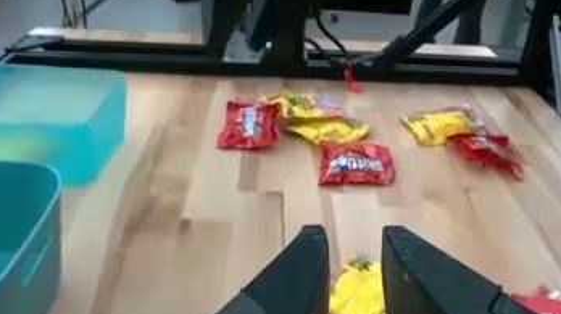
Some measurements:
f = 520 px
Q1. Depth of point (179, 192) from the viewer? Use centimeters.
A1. 48.3 centimeters

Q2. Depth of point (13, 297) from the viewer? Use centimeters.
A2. 29.1 centimeters

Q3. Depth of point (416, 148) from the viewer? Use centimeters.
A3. 56.8 centimeters

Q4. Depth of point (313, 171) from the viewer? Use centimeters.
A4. 52.1 centimeters

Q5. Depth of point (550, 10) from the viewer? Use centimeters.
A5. 68.2 centimeters

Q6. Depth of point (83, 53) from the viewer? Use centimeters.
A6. 73.1 centimeters

